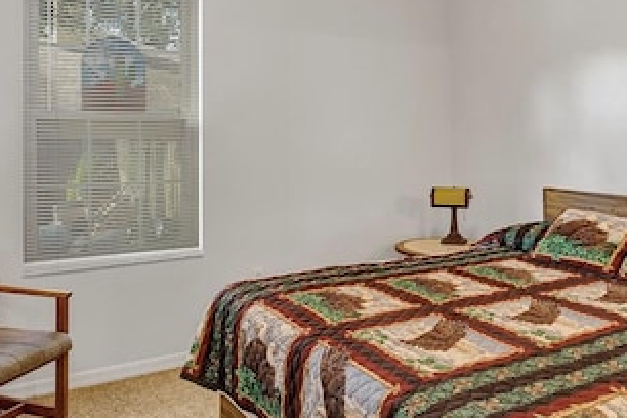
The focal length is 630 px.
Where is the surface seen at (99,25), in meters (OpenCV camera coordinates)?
(-1.18, -1.01, 3.34)

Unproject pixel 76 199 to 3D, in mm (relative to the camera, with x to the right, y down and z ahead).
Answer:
(-1281, -60, 3401)

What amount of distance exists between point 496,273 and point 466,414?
149 centimetres

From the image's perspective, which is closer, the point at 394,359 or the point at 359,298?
the point at 394,359

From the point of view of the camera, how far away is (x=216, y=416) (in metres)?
3.13

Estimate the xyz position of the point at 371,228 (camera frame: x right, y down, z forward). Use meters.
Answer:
(0.41, 0.12, 4.43)

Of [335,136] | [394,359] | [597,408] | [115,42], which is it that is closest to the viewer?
[597,408]

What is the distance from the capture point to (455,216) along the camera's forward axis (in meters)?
4.42

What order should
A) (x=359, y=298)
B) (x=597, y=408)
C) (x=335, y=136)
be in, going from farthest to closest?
(x=335, y=136) → (x=359, y=298) → (x=597, y=408)

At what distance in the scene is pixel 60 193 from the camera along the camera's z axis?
3.35 meters

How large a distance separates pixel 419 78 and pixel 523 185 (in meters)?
1.06

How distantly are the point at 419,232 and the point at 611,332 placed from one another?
8.18 ft

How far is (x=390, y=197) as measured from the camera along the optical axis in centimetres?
449

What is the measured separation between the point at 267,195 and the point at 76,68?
1359mm

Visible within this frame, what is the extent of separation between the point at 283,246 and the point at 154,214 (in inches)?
34.2

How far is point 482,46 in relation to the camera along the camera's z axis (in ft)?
14.4

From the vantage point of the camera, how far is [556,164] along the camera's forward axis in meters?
3.94

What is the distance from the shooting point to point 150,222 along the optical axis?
11.9 feet

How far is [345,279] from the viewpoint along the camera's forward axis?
2.82 metres

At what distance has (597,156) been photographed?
12.1 ft

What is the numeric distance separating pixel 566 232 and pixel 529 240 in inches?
9.7

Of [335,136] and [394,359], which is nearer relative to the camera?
[394,359]

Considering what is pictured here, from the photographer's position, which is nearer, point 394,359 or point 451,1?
point 394,359
